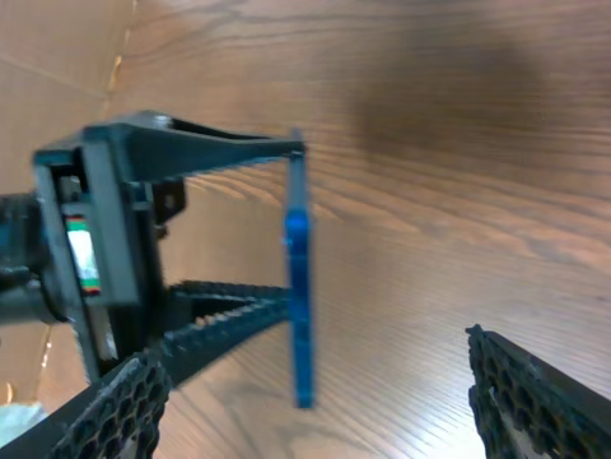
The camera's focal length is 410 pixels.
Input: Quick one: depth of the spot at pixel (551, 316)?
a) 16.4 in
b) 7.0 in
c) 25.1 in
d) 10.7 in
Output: d) 10.7 in
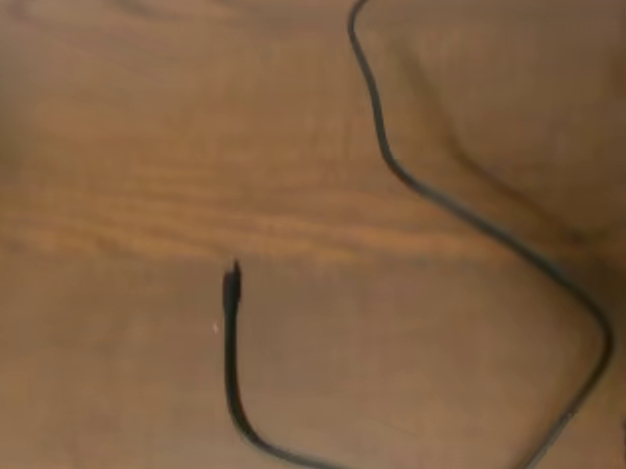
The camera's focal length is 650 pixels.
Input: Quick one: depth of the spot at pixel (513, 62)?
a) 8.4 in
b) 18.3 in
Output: b) 18.3 in
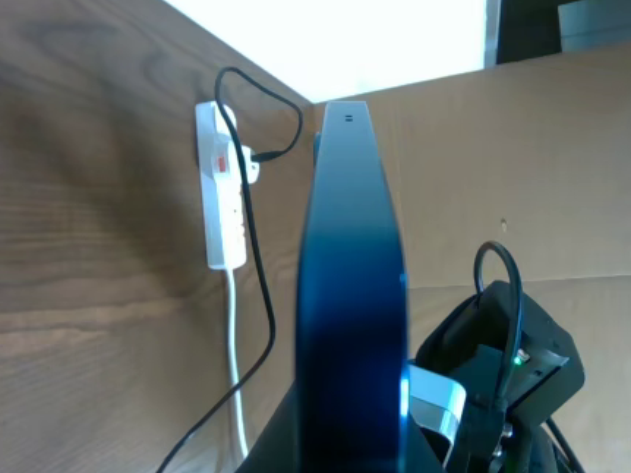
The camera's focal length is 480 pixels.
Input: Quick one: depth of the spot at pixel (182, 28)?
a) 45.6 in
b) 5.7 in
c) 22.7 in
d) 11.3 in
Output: c) 22.7 in
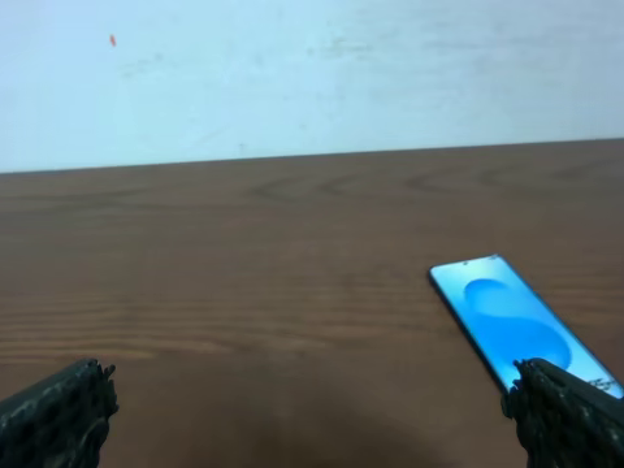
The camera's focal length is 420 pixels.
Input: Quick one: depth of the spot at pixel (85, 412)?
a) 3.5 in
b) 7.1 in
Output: a) 3.5 in
